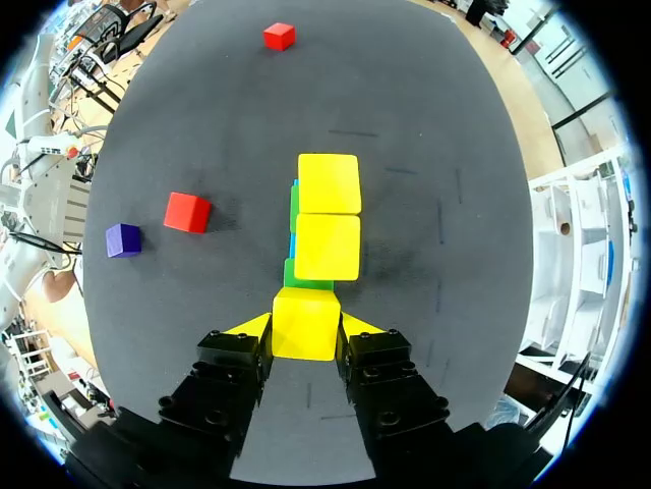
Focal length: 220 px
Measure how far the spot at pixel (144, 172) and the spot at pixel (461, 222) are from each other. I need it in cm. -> Approx. 35.8cm
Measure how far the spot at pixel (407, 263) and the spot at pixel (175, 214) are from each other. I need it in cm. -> Approx. 21.1cm
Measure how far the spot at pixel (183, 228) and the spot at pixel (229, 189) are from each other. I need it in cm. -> Approx. 5.7cm
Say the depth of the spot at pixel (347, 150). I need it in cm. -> Approx. 19.3cm
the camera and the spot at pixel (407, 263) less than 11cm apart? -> No
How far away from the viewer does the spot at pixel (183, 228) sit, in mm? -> Approx. 154mm
